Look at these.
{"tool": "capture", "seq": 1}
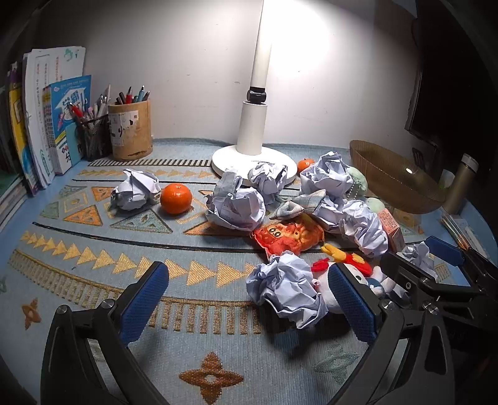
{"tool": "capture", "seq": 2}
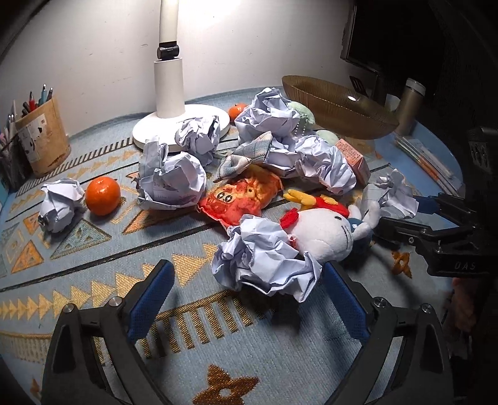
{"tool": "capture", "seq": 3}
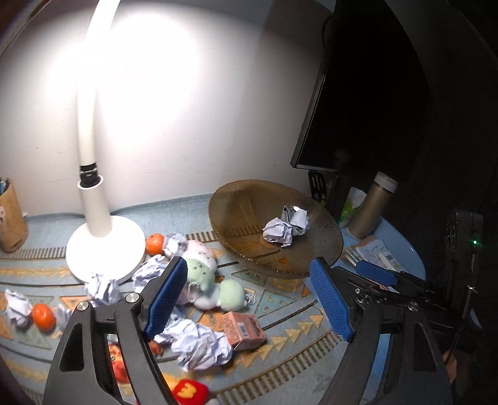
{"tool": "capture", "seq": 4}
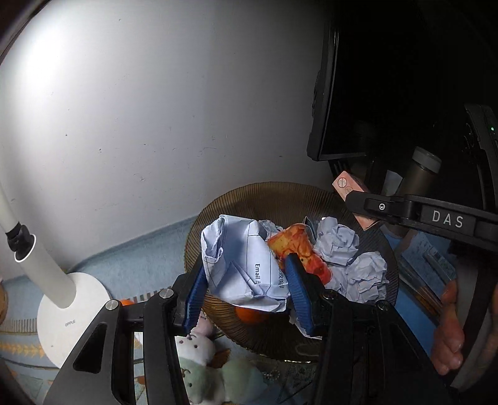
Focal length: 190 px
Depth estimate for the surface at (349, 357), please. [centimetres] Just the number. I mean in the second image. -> 9.2
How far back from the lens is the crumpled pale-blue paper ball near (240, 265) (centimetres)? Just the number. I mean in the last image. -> 11.2
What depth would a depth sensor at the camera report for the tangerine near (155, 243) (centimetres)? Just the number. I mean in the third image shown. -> 27.7
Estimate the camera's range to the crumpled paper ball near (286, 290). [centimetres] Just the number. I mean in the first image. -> 11.8
